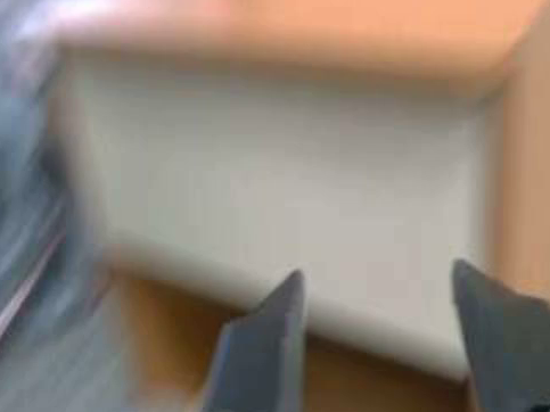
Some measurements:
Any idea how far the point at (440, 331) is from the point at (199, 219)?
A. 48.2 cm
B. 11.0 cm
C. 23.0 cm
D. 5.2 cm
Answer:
C
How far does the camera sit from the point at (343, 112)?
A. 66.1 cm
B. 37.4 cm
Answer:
B
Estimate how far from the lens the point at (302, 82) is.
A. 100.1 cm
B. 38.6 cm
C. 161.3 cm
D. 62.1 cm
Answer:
B
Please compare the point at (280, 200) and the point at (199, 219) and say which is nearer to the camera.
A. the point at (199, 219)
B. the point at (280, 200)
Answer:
B
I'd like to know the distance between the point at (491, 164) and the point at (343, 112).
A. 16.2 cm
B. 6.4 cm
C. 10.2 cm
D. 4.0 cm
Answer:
C
